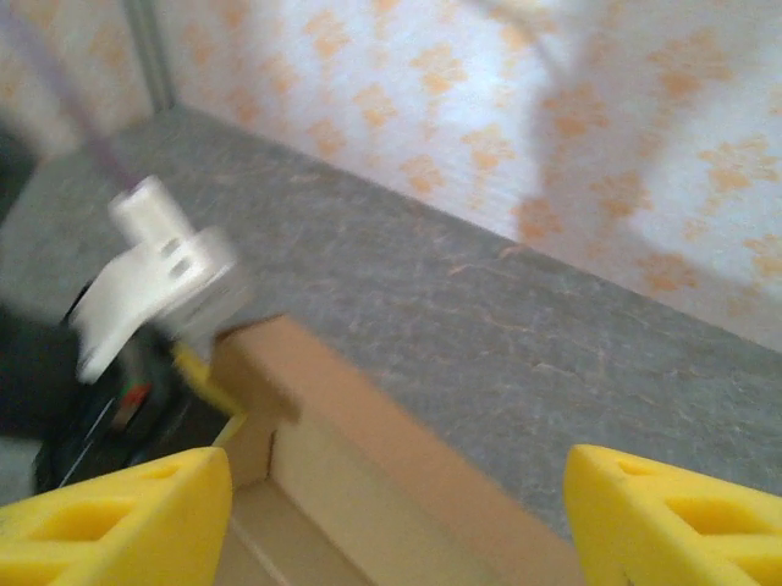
(1) Would the hand remain short of the cardboard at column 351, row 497 following a 20 centimetres forward move along its axis? Yes or no?
Solution: no
(2) How should I move — left/right, up/down — so the gripper aims at the cardboard? (in cm) Just the number. Positive means right and up.
Solution: (-2.6, -15.4)
